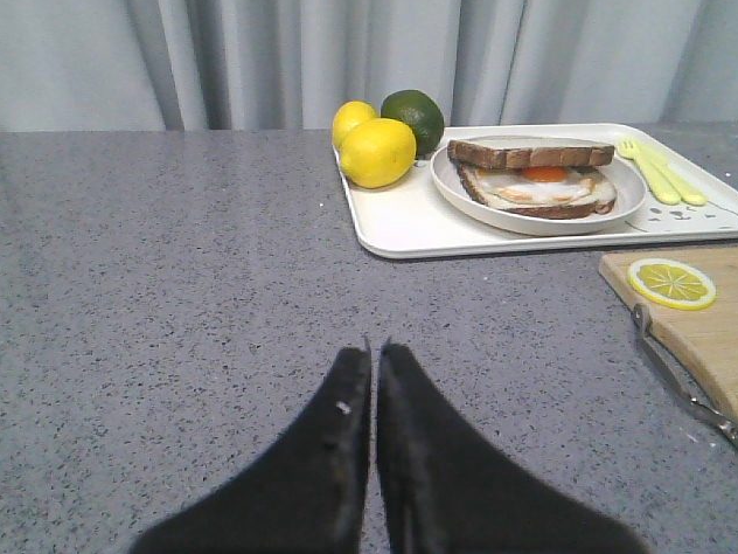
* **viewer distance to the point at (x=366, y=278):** 0.437 meters.
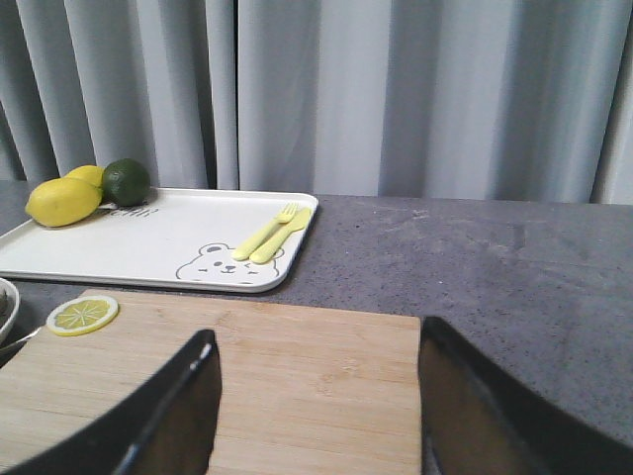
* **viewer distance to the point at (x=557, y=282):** 0.508 meters.
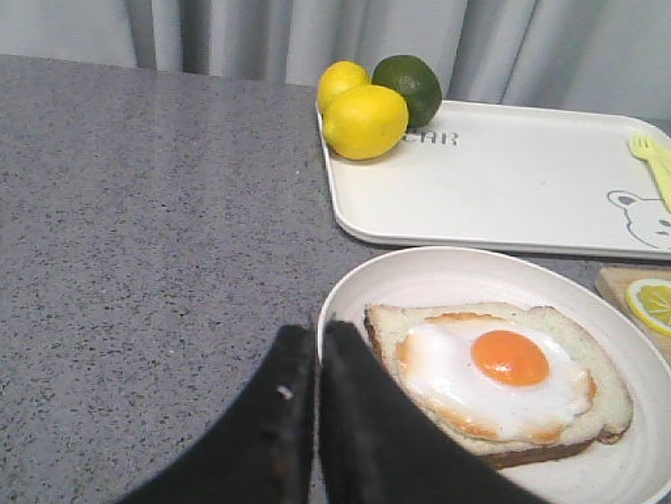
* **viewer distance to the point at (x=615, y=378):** 0.369 meters.
